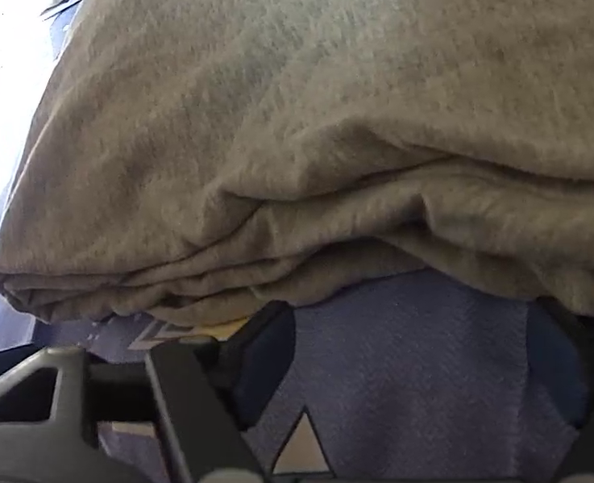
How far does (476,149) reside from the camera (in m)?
0.136

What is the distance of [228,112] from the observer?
8.30 inches

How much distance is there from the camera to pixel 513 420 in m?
0.143

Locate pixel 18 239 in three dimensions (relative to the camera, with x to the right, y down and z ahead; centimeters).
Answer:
(-11.1, 0.2, 22.2)

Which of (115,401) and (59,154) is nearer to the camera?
(115,401)

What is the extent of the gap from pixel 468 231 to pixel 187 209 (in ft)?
0.320

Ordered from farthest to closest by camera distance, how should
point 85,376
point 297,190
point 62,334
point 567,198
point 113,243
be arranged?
point 62,334, point 113,243, point 297,190, point 567,198, point 85,376

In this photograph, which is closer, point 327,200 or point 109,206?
point 327,200

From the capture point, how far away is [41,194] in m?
0.228

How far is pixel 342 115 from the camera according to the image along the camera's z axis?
0.156 m

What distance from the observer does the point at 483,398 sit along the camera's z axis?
0.495ft

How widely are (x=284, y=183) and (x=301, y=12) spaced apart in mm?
81

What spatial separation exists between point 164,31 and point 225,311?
12.0 cm

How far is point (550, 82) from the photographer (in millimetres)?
142

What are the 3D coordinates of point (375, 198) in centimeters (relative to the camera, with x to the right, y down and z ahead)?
(2.1, -1.1, 15.6)

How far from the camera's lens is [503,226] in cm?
13.1

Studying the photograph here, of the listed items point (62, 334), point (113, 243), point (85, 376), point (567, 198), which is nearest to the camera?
point (85, 376)

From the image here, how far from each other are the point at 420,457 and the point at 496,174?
0.257ft

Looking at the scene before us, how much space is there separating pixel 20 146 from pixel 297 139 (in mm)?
368

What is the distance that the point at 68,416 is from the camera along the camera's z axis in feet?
0.248

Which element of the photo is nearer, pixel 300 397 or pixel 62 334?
pixel 300 397

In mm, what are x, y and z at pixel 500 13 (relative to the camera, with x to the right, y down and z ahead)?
(57, -65, 157)

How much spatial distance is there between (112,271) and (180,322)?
32 mm
